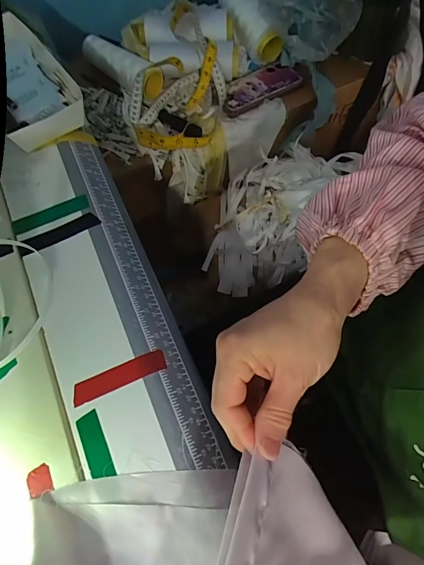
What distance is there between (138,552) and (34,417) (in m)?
0.125

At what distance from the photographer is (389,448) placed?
1.135 feet

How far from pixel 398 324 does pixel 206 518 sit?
8.84 inches

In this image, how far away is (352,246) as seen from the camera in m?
0.253

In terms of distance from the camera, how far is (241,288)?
0.664m

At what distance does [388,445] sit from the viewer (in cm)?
34.6

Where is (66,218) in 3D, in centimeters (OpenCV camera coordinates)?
(-14.4, -6.3, 35.4)

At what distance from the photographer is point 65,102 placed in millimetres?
407

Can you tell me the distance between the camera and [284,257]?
2.152 ft

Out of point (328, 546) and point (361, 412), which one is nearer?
point (328, 546)

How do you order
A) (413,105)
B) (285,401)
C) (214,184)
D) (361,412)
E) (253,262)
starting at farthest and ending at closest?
(214,184)
(253,262)
(361,412)
(413,105)
(285,401)

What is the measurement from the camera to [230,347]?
227 millimetres

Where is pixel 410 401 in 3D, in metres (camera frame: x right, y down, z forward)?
(0.166, 0.099, 0.298)

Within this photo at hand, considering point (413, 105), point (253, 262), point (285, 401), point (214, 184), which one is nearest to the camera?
point (285, 401)

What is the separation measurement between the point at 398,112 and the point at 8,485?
0.432 m

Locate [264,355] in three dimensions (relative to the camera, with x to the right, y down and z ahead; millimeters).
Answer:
(33, 45, 222)

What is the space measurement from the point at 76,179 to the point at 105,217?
0.058 metres

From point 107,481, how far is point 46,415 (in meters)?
0.071

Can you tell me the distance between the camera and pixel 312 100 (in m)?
0.644

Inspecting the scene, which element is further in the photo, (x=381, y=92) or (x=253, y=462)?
(x=381, y=92)

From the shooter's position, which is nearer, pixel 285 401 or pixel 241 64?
pixel 285 401

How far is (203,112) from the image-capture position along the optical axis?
2.080 ft

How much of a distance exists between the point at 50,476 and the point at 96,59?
695 mm
